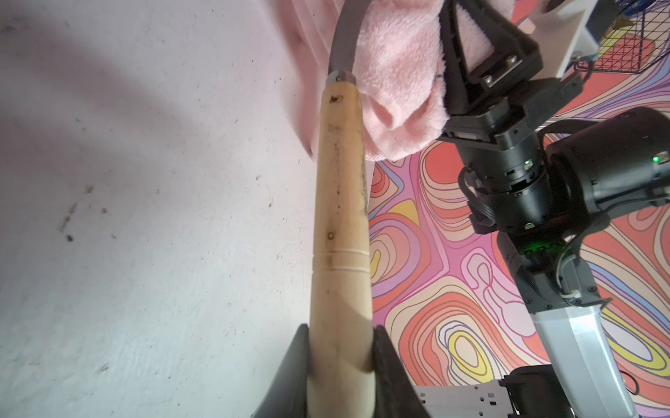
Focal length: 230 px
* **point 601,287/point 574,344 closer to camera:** point 574,344
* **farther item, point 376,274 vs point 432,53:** point 376,274
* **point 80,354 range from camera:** 3.7 in
